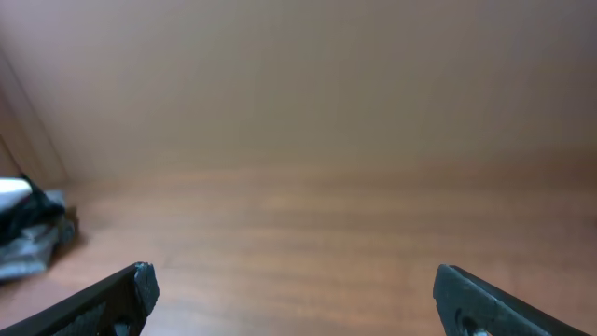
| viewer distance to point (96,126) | 31.9 inches |
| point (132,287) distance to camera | 3.2 inches |
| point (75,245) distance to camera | 21.4 inches |
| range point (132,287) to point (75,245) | 23.4 inches |
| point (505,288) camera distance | 11.6 inches |
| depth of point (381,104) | 22.0 inches |
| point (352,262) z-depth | 14.6 inches |
